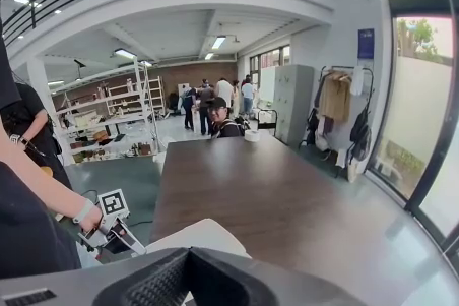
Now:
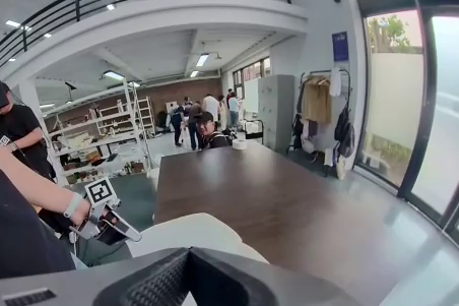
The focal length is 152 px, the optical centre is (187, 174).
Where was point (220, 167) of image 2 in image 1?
[230, 160]
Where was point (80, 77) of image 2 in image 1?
[90, 55]
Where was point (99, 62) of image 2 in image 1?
[110, 39]
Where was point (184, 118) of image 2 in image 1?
[195, 101]
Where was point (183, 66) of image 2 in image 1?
[198, 47]
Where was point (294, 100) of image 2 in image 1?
[312, 93]
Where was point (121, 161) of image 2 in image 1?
[128, 142]
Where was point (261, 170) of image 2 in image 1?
[271, 167]
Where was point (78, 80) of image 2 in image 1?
[88, 58]
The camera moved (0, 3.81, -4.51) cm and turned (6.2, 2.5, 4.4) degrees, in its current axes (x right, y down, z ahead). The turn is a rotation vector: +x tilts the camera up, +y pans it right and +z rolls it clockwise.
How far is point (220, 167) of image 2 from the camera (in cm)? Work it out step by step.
Same point in image 1: (230, 160)
Lens distortion: small
Without the rotation = (230, 160) rotated by (-6.2, -2.5, -4.4) degrees = (222, 174)
Parallax in y = 174 - 167 = 7 px, too small to triangulate
Estimated depth ≈ 88.1 cm
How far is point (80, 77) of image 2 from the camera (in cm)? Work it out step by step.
Same point in image 1: (90, 55)
Lens distortion: too large to triangulate
Estimated depth ≈ 389.5 cm
